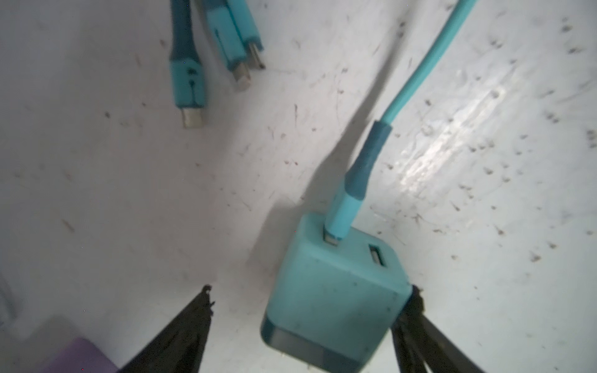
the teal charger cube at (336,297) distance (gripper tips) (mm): 34
